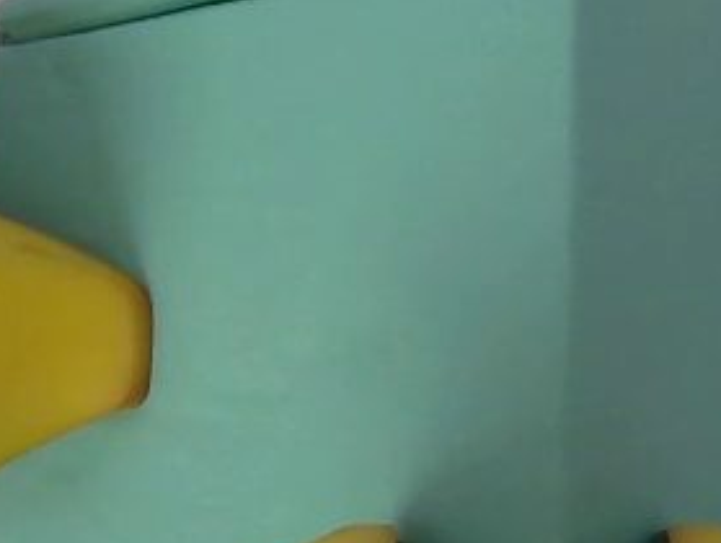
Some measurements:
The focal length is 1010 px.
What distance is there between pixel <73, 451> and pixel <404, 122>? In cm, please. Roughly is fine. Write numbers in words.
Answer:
Seven centimetres.
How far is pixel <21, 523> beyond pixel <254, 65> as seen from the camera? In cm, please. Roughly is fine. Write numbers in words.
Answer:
Four centimetres.
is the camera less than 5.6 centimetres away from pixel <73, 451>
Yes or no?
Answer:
No.
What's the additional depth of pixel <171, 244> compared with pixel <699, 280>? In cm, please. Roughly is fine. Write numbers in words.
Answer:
Three centimetres.
